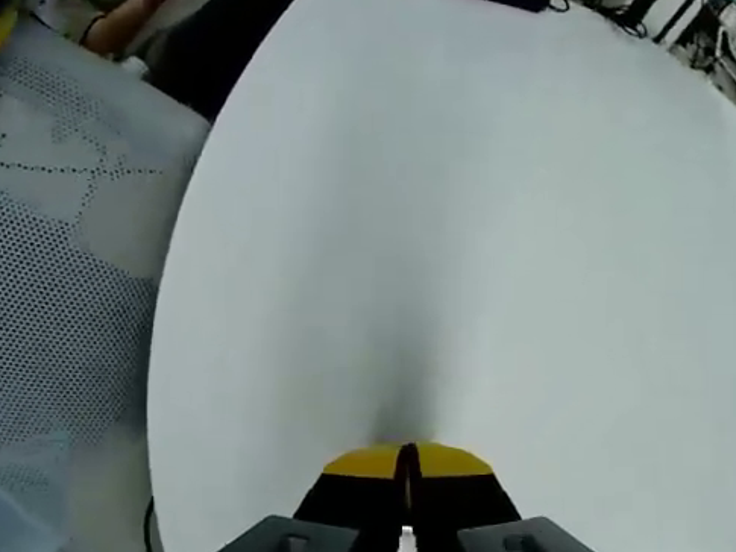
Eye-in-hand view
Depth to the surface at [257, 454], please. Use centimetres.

15.3 cm.

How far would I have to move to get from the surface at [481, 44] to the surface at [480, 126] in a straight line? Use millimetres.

94 mm.

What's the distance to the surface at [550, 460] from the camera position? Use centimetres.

13.6 cm.

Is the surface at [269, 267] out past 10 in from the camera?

No.

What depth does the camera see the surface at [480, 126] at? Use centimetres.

17.8 cm.

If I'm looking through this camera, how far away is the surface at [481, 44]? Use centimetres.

19.5 cm.

